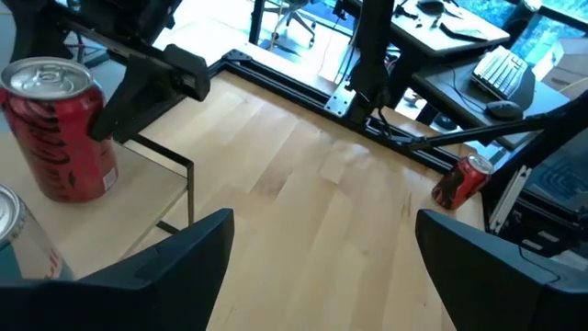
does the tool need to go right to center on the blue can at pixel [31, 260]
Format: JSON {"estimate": false}
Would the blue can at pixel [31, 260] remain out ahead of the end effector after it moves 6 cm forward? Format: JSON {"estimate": false}
